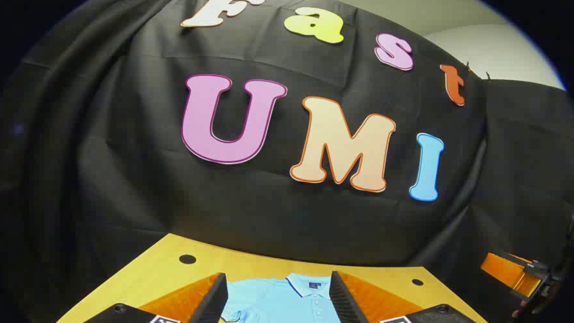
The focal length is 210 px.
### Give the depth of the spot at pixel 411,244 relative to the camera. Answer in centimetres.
66.2 cm.

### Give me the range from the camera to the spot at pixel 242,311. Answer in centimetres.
Roughly 33.4 cm.

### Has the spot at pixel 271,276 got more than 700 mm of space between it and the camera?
no

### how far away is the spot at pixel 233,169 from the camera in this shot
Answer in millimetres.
Roughly 614 mm.

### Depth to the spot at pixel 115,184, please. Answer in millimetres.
About 529 mm.

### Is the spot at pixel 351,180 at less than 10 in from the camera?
no

